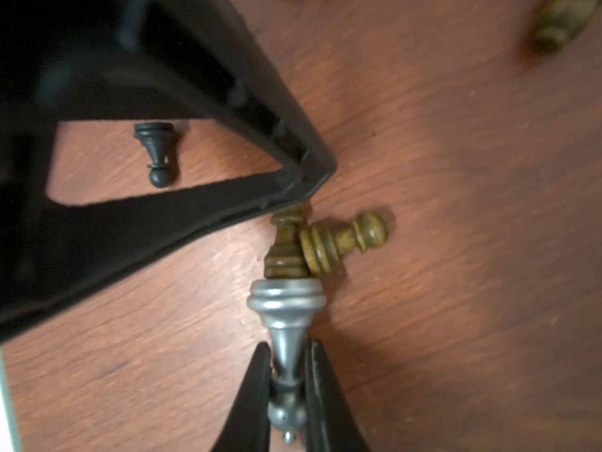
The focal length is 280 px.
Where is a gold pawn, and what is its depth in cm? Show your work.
Pixel: (324, 245)
Edges: (304, 255), (386, 228)
Size in the image = √((386 − 304)² + (255 − 228)²) = 86 px
Actual size ≈ 2.8 cm
Distance from the camera = focal length × actual size / size in the image = 280 × 2.8 / 86 = 9.1 cm
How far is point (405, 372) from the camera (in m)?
0.090
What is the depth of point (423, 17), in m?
0.092
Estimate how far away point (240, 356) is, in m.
0.102
